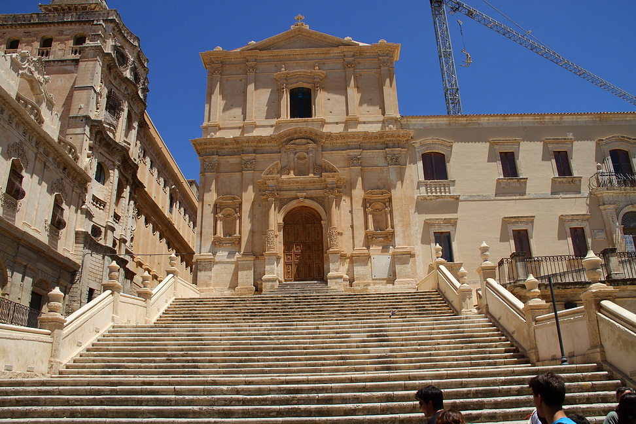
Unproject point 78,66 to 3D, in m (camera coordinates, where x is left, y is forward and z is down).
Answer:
(13.49, 28.38, -8.19)

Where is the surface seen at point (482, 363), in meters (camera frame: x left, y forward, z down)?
(-3.60, 11.03, 3.31)

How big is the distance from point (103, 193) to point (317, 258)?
1286cm

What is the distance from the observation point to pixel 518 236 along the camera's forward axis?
76.9 feet

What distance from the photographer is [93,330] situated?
1334 cm

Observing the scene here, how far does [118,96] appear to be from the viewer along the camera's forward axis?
100.0ft

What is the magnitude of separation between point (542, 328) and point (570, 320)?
2.64 feet

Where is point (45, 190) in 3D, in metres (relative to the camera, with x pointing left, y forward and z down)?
(12.07, 22.34, -0.97)

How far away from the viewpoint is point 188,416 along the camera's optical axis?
27.4 ft

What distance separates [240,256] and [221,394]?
553 inches

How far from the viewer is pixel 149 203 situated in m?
34.6

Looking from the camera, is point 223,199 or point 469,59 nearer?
point 223,199

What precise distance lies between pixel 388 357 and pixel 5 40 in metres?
31.1

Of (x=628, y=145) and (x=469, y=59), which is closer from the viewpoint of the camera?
(x=628, y=145)

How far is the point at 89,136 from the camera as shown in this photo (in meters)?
26.6

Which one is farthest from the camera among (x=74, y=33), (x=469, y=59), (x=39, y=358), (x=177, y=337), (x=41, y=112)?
(x=469, y=59)

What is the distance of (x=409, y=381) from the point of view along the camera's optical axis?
9.17 meters

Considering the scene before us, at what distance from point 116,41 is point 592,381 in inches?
1221

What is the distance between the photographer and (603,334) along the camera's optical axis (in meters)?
9.71

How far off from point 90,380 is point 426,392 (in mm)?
7824

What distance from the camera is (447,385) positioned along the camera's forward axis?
364 inches

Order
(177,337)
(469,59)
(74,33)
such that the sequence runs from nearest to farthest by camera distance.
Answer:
(177,337)
(74,33)
(469,59)

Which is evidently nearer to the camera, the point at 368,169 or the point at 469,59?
the point at 368,169
